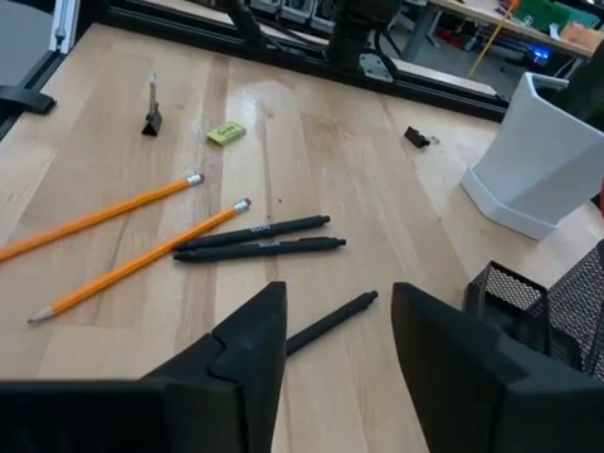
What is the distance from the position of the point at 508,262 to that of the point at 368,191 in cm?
16.3

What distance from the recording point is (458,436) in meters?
0.07

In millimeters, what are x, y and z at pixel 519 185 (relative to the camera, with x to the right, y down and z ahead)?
(233, -44, 437)

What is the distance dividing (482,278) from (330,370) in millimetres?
155

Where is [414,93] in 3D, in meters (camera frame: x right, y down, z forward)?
(0.184, -0.216, 0.665)

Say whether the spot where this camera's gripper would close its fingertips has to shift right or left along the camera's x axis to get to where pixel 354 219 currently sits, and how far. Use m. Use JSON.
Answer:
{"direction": "right", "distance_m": 0.041}

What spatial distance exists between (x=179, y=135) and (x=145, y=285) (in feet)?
0.63

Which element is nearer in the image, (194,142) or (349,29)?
(194,142)

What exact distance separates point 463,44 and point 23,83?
401.8cm

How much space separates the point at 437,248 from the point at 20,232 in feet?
1.15

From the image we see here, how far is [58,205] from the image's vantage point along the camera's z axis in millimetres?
302

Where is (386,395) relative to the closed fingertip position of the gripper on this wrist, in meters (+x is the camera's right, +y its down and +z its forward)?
(0.047, 0.094, 0.161)

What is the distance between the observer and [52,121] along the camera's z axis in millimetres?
370

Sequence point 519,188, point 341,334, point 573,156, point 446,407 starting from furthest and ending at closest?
point 519,188 → point 573,156 → point 341,334 → point 446,407

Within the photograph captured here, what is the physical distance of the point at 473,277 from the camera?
386 millimetres

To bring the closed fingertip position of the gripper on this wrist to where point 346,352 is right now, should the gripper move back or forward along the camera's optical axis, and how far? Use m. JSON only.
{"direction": "forward", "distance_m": 0.175}

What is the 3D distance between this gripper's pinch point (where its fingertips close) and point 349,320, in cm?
20.5

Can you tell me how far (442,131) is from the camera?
618 millimetres

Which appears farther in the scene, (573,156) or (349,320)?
(573,156)

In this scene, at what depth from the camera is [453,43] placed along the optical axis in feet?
12.24

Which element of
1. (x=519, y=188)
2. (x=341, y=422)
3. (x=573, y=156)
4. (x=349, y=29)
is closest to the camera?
(x=341, y=422)

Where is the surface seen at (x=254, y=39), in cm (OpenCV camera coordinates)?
(-6.8, -26.8, 58.2)

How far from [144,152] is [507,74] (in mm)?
4122

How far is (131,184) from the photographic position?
342 mm

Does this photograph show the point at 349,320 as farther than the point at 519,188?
No

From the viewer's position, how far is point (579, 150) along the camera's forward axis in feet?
1.25

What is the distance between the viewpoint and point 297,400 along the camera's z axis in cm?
25.0
